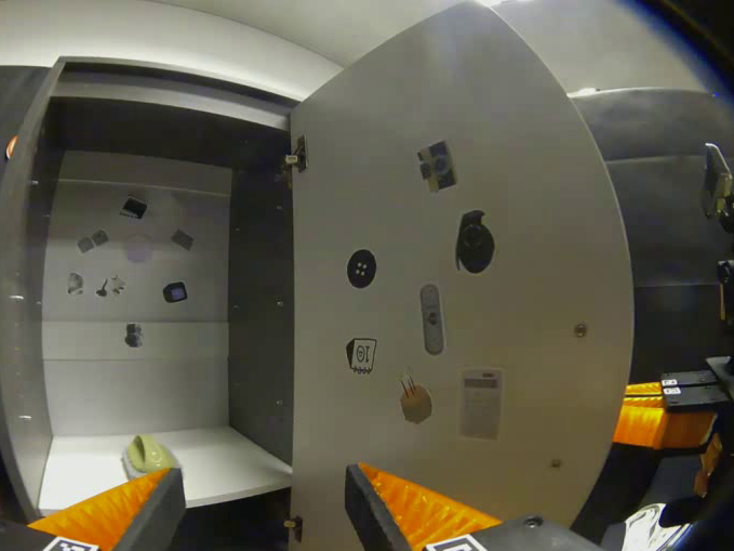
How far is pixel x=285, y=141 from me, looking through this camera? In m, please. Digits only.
0.506
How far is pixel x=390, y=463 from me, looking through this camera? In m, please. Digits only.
0.287
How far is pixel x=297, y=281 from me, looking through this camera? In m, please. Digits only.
0.431
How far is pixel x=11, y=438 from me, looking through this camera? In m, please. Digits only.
0.154
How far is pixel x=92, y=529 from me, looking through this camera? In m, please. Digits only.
0.052
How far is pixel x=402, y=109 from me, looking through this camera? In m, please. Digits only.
0.330
